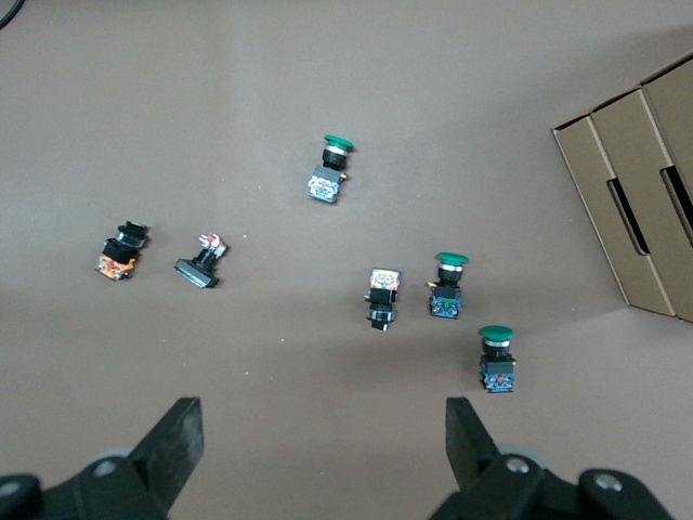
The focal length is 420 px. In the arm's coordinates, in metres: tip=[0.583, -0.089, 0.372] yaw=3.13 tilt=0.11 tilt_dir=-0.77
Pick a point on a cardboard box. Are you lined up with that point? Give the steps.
Cardboard box: pixel (626, 151)
Spot straight below the gripper: (361, 295)
Offset right in the picture: about 0.260 m
Offset up in the picture: about 0.151 m
Picture right, in the arm's axes = (cos(yaw), sin(yaw)) = (cos(3.13), sin(3.13)) = (-1.000, 0.012)
Picture up, in the arm's axes = (-sin(yaw), cos(yaw)) = (-0.012, -1.000)
Move = offset right * picture right + offset up * picture up = 0.260 * (-1.000, 0.012) + 0.151 * (-0.012, -1.000) = (-0.262, -0.148) m
Target = tip + move = (0.583, -0.089) + (-0.262, -0.148) = (0.321, -0.237) m
Length of the move = sqrt((-0.262)^2 + (-0.148)^2) = 0.301 m
Lined up (within 0.02 m)? 0.301 >= 0.02, so no
